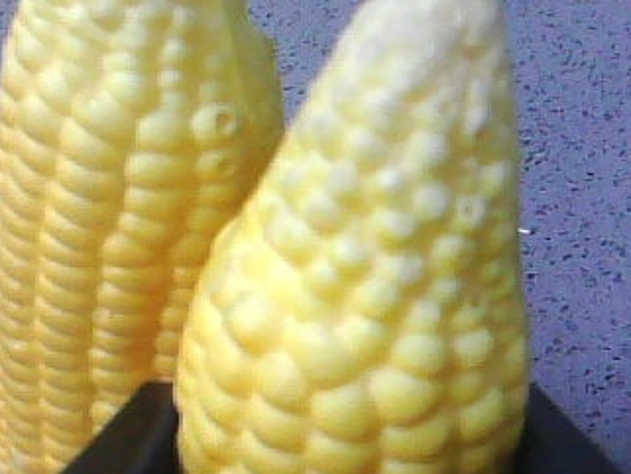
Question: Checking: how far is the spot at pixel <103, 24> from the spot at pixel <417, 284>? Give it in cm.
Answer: 4.9cm

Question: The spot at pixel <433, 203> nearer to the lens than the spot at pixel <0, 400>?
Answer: yes

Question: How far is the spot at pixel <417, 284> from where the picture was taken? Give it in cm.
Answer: 8.6cm

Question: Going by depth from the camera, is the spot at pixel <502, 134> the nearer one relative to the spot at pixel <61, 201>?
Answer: yes

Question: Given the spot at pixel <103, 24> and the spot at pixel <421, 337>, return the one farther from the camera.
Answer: the spot at pixel <103, 24>

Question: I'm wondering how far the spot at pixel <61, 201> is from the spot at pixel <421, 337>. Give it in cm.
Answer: 5.2cm

